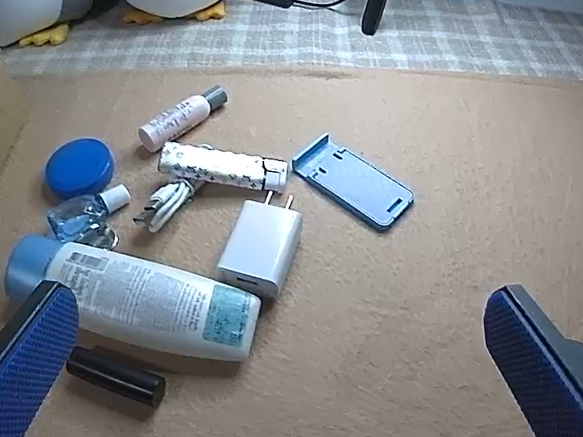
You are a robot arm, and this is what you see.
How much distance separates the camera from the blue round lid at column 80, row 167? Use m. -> 0.311 m
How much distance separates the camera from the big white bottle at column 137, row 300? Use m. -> 0.227 m
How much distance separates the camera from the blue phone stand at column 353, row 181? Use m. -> 0.307 m
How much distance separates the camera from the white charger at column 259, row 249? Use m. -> 0.253 m
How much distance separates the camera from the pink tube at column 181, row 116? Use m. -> 0.338 m
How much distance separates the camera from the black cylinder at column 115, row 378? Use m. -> 0.208 m
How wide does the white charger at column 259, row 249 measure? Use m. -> 0.037 m
